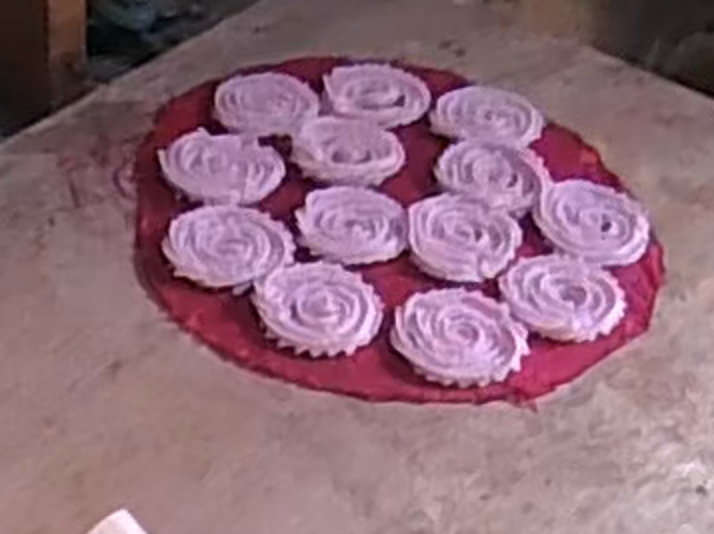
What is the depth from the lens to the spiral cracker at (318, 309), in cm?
73.2
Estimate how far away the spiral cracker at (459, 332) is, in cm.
72.2
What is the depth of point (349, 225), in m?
0.787
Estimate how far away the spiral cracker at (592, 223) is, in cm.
80.2
